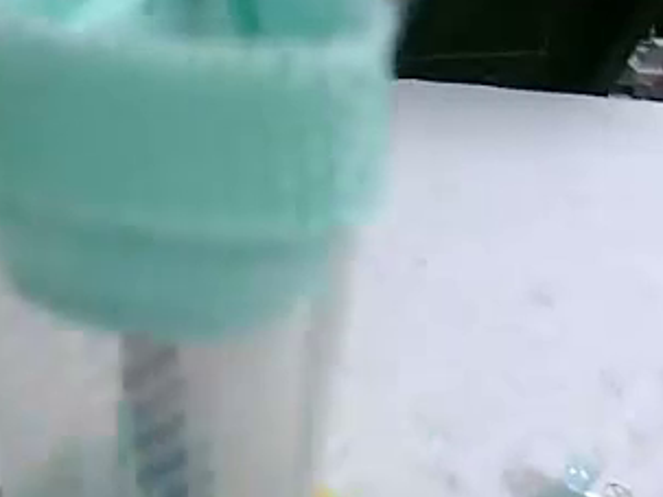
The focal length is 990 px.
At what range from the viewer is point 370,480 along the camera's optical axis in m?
0.346

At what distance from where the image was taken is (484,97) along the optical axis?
1.834ft

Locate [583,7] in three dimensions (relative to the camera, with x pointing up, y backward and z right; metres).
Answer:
(0.159, -0.688, 0.164)

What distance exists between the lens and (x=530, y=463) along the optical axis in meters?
0.367

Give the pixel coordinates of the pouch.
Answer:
[156,174]

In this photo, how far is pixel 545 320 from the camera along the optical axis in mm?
428

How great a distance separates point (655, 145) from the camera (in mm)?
549

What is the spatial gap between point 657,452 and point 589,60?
15.41 inches

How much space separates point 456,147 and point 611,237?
8.7 centimetres

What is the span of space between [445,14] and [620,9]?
4.41 inches

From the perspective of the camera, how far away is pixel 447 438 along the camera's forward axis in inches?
14.47

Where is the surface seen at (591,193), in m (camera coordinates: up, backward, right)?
(0.026, -0.506, 0.125)

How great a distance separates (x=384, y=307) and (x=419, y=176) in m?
0.098

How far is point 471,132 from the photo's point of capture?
53.0 cm

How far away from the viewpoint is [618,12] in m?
0.689
